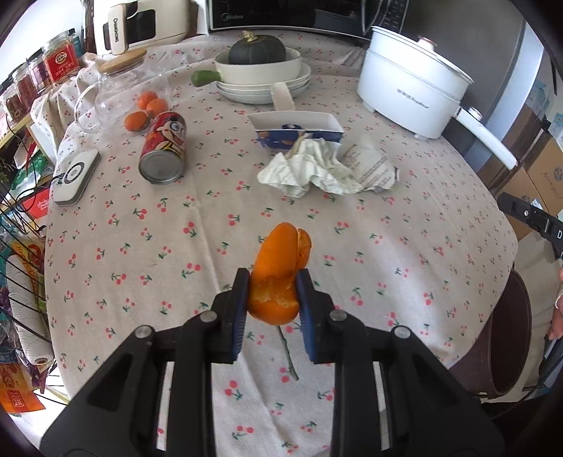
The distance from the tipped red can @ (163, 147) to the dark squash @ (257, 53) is 22.1 cm.
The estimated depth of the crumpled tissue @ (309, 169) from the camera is 19.3 cm.
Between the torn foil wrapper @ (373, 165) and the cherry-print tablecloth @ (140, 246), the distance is 26.7 cm.
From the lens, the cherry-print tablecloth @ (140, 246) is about 18.4 cm away.
